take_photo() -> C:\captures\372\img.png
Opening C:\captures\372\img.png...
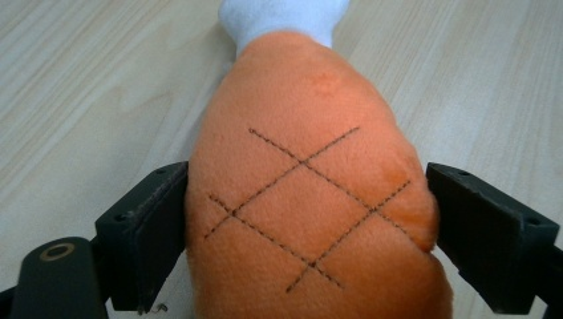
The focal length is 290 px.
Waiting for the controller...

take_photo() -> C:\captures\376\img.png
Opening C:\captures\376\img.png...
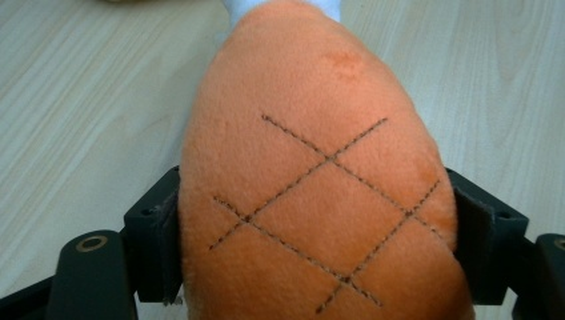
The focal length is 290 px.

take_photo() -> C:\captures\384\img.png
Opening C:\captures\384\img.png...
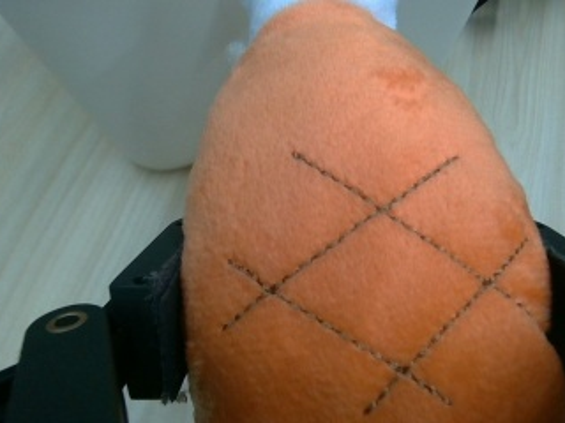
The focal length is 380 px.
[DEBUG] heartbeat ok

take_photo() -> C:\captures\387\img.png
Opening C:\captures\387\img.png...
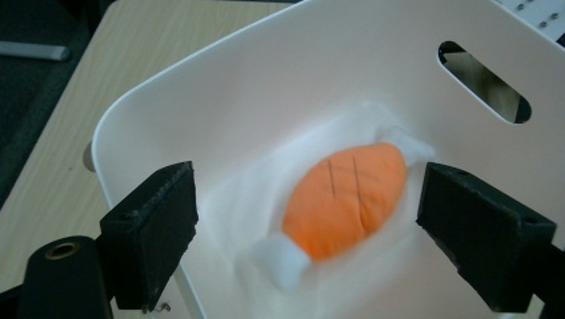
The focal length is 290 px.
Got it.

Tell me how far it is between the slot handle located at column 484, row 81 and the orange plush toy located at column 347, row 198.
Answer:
~231 mm.
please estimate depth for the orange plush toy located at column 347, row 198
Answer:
~240 mm.
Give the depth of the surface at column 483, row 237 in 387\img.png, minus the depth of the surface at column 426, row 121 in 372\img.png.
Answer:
-59 mm.
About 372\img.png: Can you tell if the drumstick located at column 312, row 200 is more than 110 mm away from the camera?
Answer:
No.
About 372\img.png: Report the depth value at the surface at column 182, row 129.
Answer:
~126 mm.
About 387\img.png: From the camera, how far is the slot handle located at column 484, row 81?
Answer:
~326 mm.
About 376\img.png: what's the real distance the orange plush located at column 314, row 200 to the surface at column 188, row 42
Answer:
~141 mm.
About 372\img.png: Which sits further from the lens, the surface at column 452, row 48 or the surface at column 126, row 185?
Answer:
The surface at column 452, row 48.
